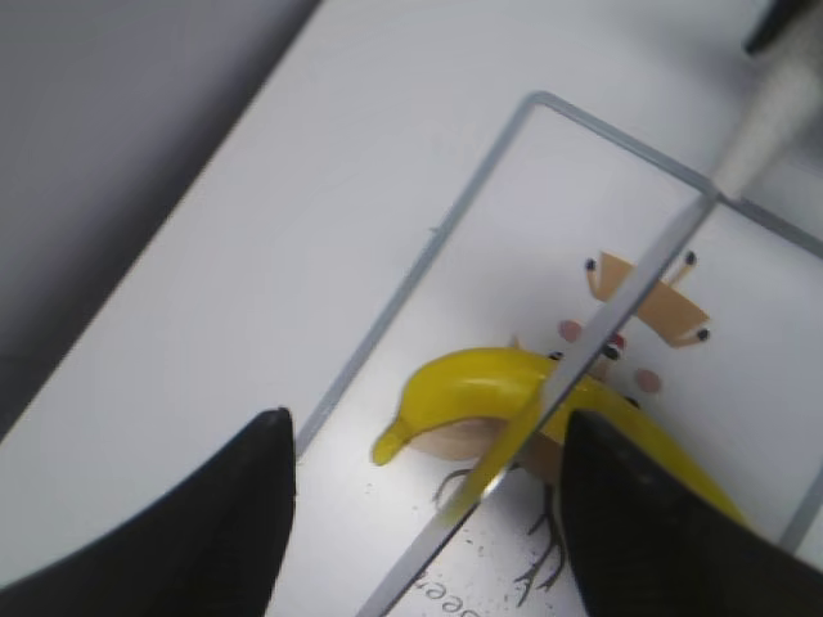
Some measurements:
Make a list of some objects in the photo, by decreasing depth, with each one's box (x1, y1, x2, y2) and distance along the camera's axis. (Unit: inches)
- white tray: [270, 93, 823, 617]; 13.5 in
- yellow banana: [372, 348, 745, 524]; 11.9 in

